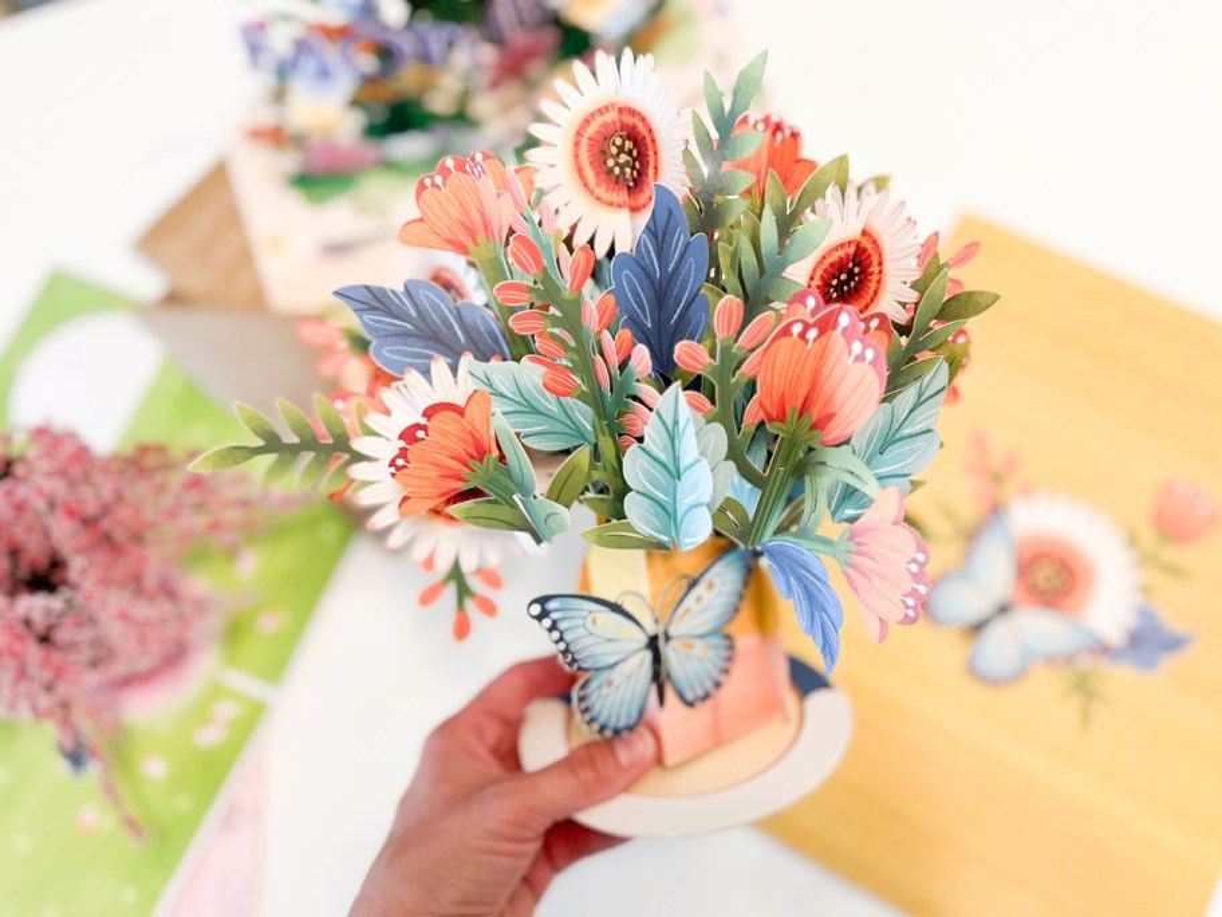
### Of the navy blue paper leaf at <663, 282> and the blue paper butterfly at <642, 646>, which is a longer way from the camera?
the blue paper butterfly

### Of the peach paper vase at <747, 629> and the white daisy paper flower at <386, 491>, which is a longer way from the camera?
the peach paper vase

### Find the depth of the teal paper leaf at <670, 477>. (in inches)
14.8 inches

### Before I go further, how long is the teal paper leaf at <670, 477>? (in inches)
1.6 inches

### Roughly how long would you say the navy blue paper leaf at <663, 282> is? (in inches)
2.0 inches

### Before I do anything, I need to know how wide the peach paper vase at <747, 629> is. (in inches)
2.4 inches

